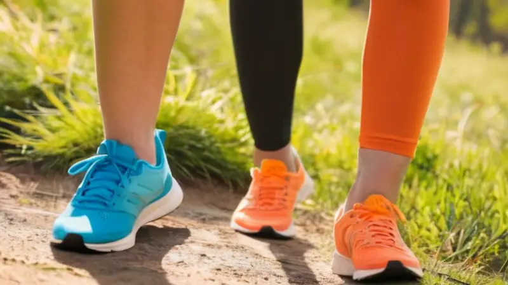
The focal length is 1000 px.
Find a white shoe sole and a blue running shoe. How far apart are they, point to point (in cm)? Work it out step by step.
White shoe sole: at (143, 220), depth ~ 139.8 cm
Blue running shoe: at (116, 198), depth ~ 133.8 cm
Difference in the image plane ~ 4.4 cm
Depth difference = 139.8 - 133.8 = 6.0 cm
Total distance = sqrt(difference in the image plane**2 + depth difference**2) = sqrt(4.4**2 + 6.0**2) = 7.4 cm
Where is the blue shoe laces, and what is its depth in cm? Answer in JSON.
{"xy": [101, 179], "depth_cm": 134.4}
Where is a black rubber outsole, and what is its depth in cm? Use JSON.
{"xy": [267, 234], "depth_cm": 156.2}
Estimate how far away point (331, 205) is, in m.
1.905
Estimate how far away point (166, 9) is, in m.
1.361
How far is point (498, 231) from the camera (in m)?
1.515
